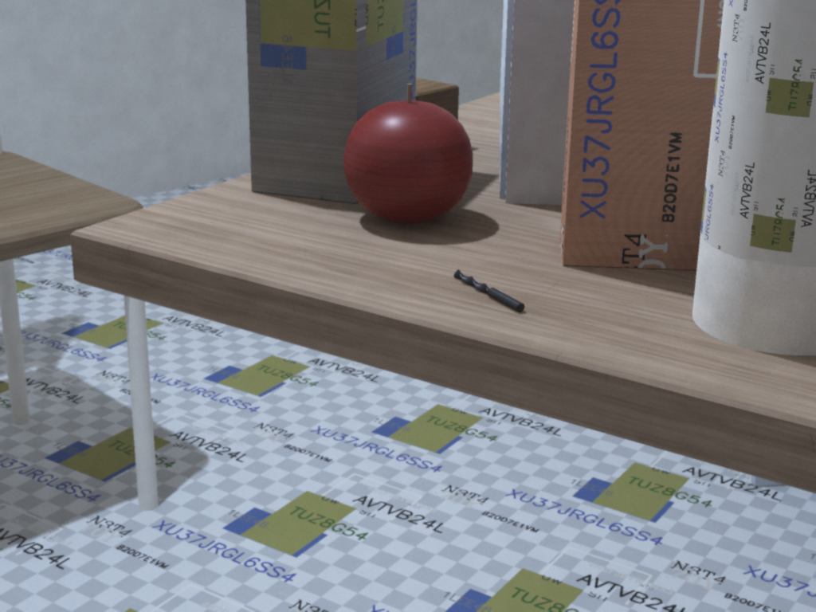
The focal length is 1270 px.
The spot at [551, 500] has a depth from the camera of 190.6 centimeters.
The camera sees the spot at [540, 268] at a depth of 64.0 centimeters.
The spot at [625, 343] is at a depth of 55.0 centimeters.
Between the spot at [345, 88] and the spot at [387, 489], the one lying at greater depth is the spot at [387, 489].
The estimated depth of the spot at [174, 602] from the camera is 164.6 centimeters.
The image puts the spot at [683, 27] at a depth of 59.7 centimeters.
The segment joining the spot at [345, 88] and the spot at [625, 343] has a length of 25.4 centimeters.
